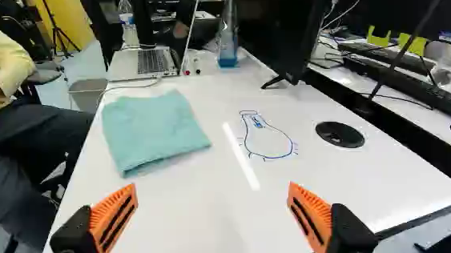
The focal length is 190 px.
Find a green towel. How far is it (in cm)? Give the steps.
Pixel: (151, 130)
Edges: (105, 140), (192, 113)
Apparent span = √((192 − 105)² + (140 − 113)²) = 91 px
True span ≈ 18.5 cm
Distance from the camera = focal length × true span / apparent span = 190 × 18.5 / 91 = 38.6 cm
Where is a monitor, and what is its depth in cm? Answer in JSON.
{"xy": [282, 7], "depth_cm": 46.4}
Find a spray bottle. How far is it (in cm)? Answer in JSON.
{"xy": [229, 23], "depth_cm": 63.0}
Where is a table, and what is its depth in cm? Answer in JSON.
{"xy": [210, 186], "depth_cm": 28.4}
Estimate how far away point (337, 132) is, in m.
0.388
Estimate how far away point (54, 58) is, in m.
3.064
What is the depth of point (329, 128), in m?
0.399
